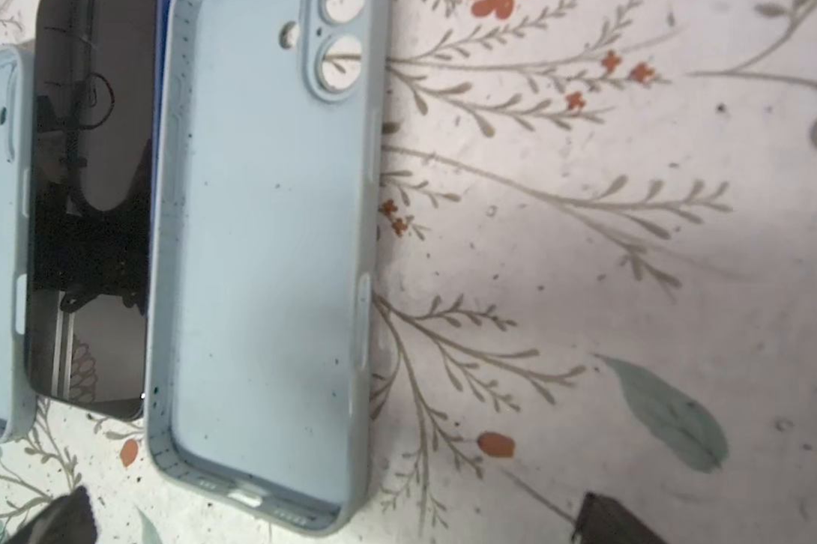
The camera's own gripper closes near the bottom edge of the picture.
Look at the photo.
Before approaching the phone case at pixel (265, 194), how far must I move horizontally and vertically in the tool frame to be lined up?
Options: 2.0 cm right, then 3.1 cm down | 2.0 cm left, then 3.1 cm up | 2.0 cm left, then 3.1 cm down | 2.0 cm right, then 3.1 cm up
2.0 cm left, then 3.1 cm up
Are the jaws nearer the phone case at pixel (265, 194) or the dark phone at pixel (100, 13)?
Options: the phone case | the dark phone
the phone case
